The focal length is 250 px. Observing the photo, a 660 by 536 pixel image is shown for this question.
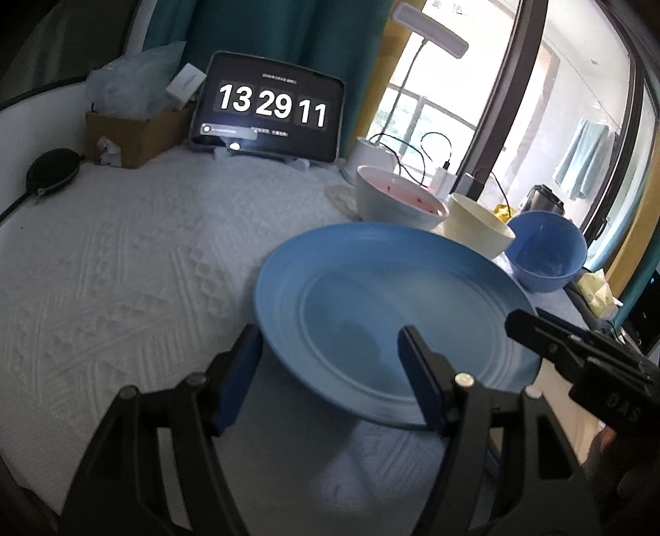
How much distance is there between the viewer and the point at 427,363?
83 millimetres

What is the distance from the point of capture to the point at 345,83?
372mm

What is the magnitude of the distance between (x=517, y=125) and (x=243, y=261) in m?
2.595

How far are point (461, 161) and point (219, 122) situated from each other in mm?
626

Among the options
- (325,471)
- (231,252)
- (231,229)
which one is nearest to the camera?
(325,471)

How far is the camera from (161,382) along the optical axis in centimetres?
9.3

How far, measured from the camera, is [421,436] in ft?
0.372

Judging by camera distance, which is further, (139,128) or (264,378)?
(139,128)

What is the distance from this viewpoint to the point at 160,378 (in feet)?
0.311

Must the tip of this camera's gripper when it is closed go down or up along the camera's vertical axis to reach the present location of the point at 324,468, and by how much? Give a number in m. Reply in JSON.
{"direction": "down", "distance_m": 0.058}

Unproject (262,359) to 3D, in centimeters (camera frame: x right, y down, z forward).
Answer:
(-3.5, 5.0, 12.6)

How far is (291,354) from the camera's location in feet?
0.372

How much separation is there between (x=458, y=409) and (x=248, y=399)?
0.093 metres

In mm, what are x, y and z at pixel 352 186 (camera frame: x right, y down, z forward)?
(38, -126, 386)

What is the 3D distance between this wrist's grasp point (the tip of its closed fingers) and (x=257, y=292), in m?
0.044

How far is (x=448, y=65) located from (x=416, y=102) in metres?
0.513

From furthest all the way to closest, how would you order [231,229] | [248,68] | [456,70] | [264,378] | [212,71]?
[456,70] > [248,68] > [212,71] > [231,229] > [264,378]

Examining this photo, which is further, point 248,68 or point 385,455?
point 248,68

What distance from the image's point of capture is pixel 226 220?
21.1 cm

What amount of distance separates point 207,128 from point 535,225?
0.573 meters

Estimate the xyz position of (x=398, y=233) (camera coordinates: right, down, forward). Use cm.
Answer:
(6.4, -2.9, 22.2)

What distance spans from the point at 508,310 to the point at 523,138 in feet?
8.000

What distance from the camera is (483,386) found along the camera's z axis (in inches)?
2.58

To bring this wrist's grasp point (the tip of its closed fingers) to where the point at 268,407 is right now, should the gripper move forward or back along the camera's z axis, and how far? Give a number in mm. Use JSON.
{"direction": "back", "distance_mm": 24}

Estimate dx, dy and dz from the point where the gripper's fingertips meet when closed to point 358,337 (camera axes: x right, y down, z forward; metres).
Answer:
(0.018, 0.008, 0.015)

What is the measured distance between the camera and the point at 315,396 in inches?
4.68

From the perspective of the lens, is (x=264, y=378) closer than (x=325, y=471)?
No
